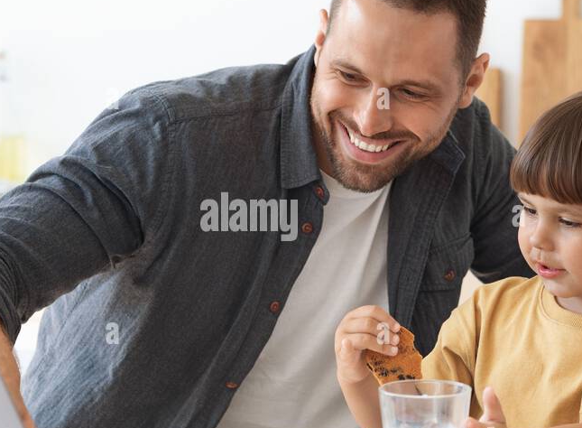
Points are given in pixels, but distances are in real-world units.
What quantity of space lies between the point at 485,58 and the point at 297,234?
1.07ft

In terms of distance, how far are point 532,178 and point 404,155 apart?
11.2 inches

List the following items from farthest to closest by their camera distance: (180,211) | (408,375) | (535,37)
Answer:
(535,37)
(180,211)
(408,375)

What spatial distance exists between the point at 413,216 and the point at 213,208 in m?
0.29

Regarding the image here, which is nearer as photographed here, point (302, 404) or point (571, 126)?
point (571, 126)

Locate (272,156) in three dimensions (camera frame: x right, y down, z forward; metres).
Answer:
(-0.02, -0.07, 1.79)

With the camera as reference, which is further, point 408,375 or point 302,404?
point 302,404

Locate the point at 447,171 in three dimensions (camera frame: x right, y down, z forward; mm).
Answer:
(208, -57, 1886)

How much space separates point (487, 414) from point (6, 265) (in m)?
0.53

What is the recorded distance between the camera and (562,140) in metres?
1.49

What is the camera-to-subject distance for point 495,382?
5.16 feet

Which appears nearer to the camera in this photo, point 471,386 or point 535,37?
point 471,386

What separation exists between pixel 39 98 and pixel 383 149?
144cm

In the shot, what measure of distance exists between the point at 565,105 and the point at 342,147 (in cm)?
32

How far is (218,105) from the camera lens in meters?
1.78

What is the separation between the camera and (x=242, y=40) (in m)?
2.92

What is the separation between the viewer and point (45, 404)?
5.87 ft

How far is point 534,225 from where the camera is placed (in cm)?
150

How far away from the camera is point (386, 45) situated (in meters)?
1.62

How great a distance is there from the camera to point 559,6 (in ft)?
9.16

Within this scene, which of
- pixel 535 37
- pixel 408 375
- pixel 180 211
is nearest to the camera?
pixel 408 375

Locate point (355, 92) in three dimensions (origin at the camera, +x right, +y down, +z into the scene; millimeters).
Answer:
(76, -144, 1679)

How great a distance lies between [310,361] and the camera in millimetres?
1807
